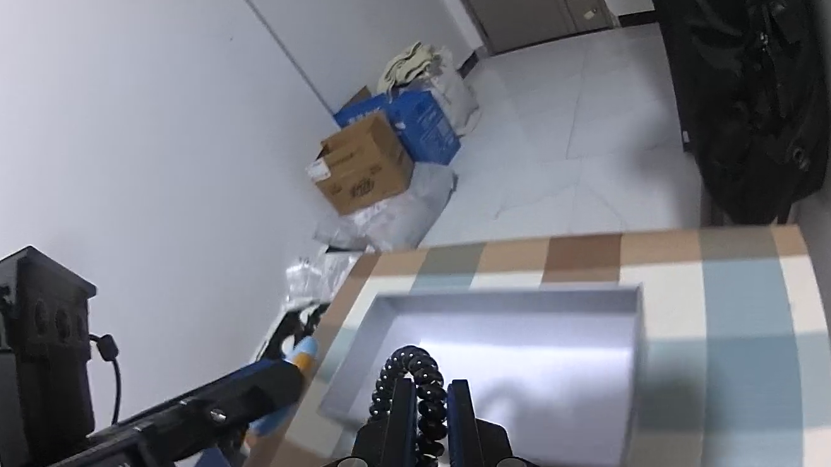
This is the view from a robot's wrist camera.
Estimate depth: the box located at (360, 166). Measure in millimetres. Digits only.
1116
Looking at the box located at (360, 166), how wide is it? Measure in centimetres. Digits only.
29
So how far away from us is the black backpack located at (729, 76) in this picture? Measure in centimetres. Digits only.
25
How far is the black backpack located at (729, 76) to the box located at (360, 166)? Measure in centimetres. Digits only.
102
